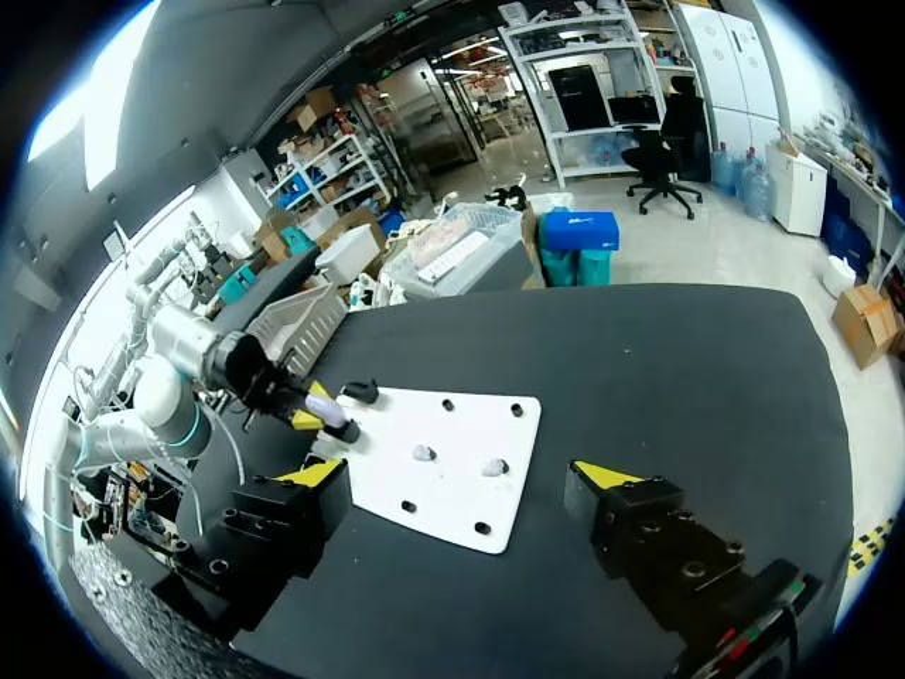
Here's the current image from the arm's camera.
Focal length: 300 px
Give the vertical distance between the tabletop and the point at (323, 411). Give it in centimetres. Its height is 7.1 centimeters.
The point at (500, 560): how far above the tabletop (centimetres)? Its height is 0.0 centimeters.
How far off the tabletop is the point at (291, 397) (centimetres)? It's 8.8 centimeters up.
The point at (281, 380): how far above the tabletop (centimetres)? It's 10.2 centimeters up.
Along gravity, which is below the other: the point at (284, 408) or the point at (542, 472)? The point at (542, 472) is lower.
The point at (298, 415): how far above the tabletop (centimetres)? Its height is 7.9 centimeters.
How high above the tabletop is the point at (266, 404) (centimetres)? It's 10.1 centimeters up.
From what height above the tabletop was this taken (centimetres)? It's 26.5 centimeters up.
